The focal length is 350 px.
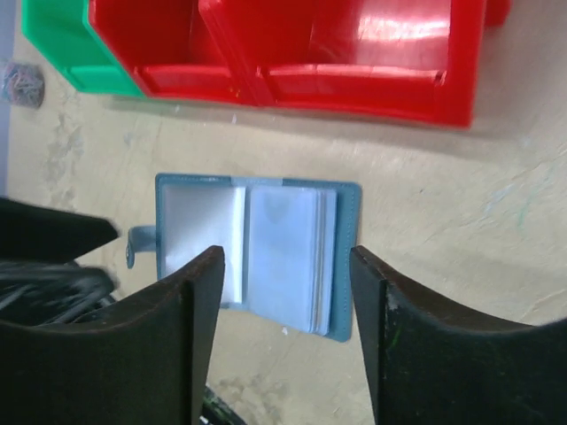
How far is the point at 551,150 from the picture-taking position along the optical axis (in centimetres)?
15.8

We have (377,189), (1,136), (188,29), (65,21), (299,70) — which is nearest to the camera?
(299,70)

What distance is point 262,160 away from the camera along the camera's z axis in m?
0.256

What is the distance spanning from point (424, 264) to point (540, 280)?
0.054 metres

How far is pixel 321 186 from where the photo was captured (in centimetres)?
22.6

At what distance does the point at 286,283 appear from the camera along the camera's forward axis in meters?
0.232

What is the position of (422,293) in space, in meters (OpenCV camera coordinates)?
(0.035, 0.020, 0.092)

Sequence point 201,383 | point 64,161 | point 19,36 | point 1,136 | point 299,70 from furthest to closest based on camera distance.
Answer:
1. point 1,136
2. point 19,36
3. point 64,161
4. point 299,70
5. point 201,383

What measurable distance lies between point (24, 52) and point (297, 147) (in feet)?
1.636

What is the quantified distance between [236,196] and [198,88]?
0.078 metres

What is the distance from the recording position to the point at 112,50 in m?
0.244

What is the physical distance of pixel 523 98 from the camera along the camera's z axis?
0.163 meters

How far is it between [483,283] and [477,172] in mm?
57

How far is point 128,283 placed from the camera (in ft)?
1.229

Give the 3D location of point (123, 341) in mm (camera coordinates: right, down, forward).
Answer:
(-29, 21, 60)

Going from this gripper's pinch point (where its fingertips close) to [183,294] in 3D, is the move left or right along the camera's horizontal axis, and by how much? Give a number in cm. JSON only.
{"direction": "left", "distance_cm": 2.7}

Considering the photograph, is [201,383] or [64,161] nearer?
[201,383]

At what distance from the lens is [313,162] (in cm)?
23.1

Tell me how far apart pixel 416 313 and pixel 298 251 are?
0.493 ft

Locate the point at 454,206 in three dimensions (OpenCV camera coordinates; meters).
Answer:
(0.088, -0.006, 0.183)

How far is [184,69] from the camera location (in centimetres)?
23.1

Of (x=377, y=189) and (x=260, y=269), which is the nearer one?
(x=377, y=189)

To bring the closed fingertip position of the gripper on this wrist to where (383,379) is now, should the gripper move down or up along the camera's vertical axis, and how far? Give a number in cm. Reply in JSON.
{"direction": "down", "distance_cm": 3.0}

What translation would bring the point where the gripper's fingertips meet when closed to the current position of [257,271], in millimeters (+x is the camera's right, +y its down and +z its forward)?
(-22, 23, 99)

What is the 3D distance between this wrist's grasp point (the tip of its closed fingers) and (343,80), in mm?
89

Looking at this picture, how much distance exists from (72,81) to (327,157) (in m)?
0.272

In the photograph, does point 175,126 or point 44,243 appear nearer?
point 44,243
